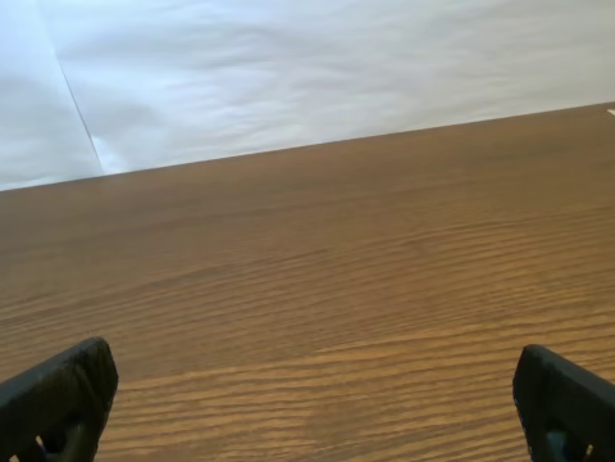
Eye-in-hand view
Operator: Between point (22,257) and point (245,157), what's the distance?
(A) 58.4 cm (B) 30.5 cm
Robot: B
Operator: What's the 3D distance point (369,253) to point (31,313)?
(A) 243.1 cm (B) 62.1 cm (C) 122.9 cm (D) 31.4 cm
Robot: D
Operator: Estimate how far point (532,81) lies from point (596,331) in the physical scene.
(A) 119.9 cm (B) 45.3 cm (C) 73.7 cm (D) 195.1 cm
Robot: B
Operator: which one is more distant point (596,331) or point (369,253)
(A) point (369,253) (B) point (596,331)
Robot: A
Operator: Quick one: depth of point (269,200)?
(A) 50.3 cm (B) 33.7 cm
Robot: A
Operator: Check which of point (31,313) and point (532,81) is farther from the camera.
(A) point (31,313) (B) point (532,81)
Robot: B
